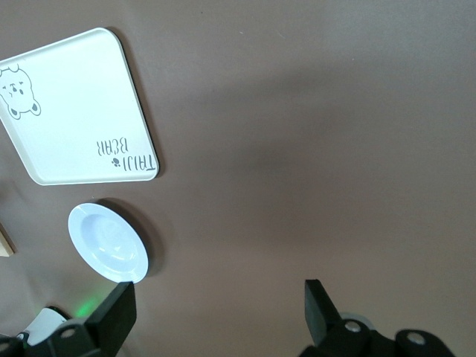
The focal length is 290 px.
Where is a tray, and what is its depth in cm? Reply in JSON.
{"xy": [71, 115], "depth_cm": 56.1}
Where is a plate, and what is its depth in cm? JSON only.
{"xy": [105, 239], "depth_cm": 67.5}
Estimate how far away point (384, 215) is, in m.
0.423
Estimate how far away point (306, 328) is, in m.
0.576
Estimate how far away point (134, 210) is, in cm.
61.4
